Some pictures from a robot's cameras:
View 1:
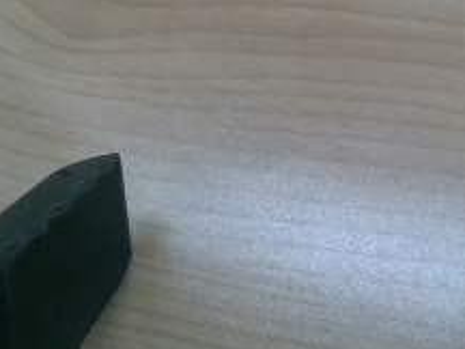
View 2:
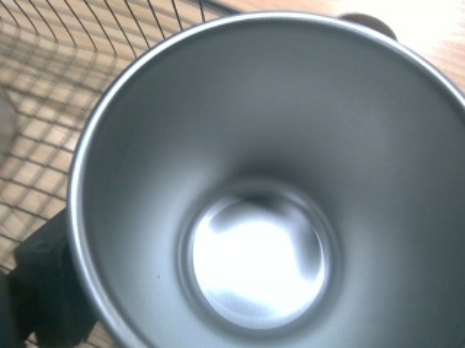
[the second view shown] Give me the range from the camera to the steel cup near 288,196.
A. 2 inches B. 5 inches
B

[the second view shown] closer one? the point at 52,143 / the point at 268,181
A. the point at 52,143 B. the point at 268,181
B

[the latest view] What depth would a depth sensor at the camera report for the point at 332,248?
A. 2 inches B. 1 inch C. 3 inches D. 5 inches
D

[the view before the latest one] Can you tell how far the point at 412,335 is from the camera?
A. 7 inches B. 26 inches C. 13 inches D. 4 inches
D

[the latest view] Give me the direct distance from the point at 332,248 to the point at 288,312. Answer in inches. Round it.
1 inch

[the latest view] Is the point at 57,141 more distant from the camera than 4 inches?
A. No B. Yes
B

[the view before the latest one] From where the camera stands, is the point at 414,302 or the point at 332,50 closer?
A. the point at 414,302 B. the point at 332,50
A

